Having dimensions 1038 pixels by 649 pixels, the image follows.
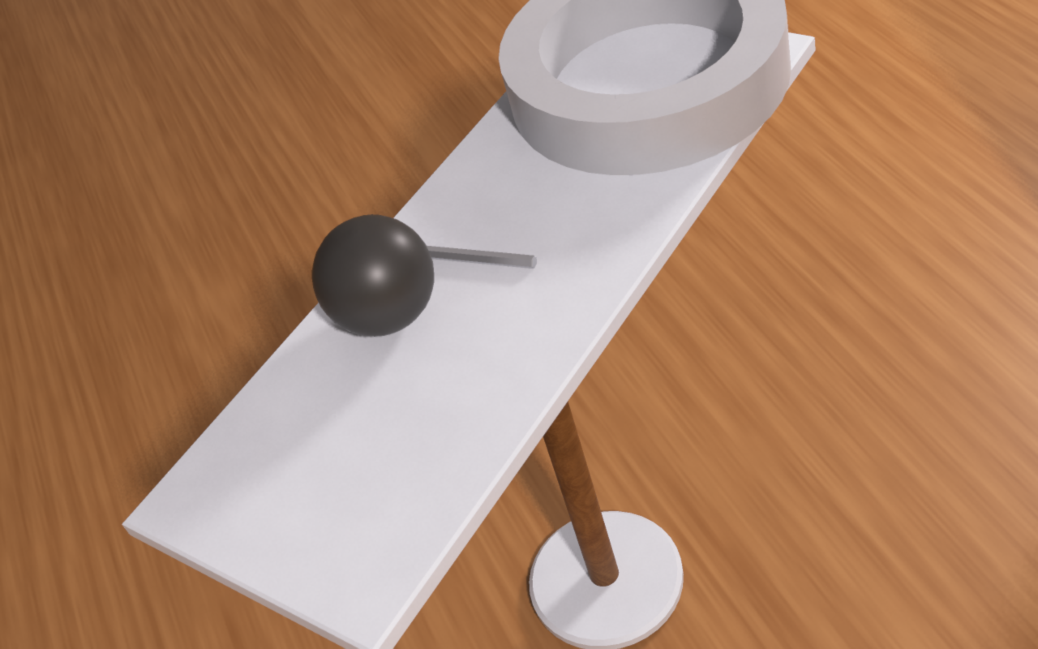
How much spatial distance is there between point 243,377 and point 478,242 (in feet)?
1.088

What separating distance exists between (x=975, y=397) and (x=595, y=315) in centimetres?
28.9

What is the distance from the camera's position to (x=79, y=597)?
0.655 metres

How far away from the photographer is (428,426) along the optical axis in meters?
0.394

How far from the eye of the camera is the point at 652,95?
442 millimetres

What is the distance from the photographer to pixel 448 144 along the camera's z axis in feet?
2.776

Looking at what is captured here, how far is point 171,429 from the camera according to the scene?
2.371ft

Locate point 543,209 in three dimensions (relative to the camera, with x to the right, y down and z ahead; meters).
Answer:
(0.009, -0.041, 0.451)

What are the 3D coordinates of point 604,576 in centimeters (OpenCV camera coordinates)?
(3.9, 11.4, 57.6)

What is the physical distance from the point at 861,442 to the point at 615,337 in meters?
0.148

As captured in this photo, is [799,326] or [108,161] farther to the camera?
[108,161]

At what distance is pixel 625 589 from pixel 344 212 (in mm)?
349

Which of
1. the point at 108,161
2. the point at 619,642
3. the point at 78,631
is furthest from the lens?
the point at 108,161

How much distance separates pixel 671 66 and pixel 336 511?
0.222 m

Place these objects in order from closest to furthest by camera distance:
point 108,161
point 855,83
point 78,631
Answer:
point 78,631 < point 855,83 < point 108,161

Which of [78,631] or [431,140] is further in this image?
[431,140]

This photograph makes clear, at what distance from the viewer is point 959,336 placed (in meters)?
0.645

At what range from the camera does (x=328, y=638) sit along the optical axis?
14.02 inches

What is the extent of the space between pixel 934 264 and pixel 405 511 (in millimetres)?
410

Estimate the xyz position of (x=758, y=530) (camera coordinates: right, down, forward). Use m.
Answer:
(0.112, 0.096, 0.594)

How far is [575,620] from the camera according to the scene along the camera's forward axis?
1.883 ft

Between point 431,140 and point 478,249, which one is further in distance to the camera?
point 431,140

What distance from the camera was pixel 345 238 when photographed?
402 mm
